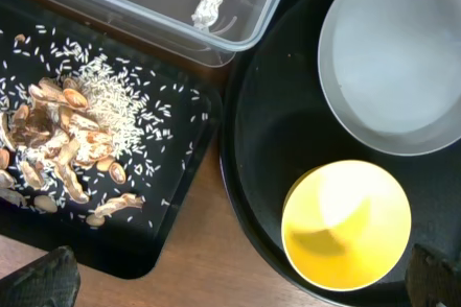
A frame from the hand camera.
Ignoring left-right and up-down, how far ahead of the fingers along the gripper's pointing direction is the shallow black tray at (117, 248)?
Answer:
17.6 cm
In the photo, does the shallow black tray at (117, 248) appear to the left of the hand?
Answer:
Yes
